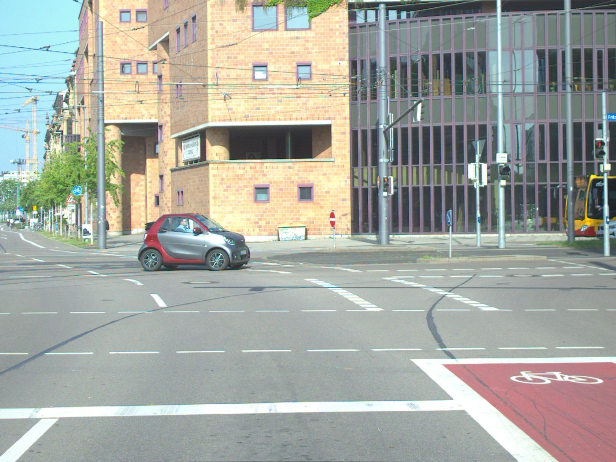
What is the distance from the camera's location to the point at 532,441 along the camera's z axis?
871cm

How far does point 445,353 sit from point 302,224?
187 ft

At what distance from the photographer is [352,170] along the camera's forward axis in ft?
237

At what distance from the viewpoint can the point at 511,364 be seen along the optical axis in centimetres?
1314

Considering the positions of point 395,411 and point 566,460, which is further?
point 395,411

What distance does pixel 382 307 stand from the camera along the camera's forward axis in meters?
20.9

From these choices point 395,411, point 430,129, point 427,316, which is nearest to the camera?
point 395,411

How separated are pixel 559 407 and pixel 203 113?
68.1 metres

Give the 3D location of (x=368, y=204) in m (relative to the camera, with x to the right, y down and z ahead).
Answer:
(3.44, -1.52, 74.89)

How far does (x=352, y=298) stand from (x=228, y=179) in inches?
1955

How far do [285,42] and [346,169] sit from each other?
768cm

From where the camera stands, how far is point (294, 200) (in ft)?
237

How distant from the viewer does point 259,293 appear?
24258 millimetres

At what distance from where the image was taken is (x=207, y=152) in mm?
76833

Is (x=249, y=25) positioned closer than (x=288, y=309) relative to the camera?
No

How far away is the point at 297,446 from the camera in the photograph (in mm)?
8422

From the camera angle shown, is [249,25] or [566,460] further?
[249,25]

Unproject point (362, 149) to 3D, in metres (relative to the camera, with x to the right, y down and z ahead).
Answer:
(3.00, -4.46, 72.63)

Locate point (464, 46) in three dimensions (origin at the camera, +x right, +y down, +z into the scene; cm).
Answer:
(828, -973, 6989)

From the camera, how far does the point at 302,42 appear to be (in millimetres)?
72167

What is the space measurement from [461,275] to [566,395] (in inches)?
747

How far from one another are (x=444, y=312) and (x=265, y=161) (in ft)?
173

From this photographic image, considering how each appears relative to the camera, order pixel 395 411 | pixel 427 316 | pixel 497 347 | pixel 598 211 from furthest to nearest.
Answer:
pixel 598 211, pixel 427 316, pixel 497 347, pixel 395 411
